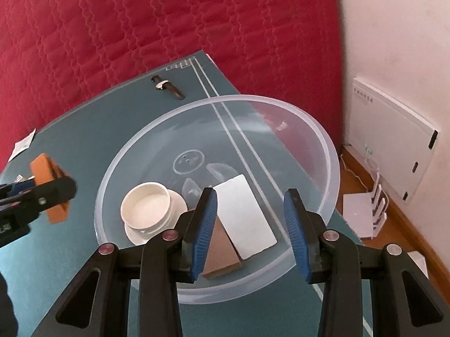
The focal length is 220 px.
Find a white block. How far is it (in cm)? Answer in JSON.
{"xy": [246, 217], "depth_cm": 14.8}
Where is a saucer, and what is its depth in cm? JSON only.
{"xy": [180, 201], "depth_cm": 17.5}
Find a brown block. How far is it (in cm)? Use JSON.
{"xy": [222, 254], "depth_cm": 13.5}
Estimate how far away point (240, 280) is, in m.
0.103
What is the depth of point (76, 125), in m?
0.405
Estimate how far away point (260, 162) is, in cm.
22.0
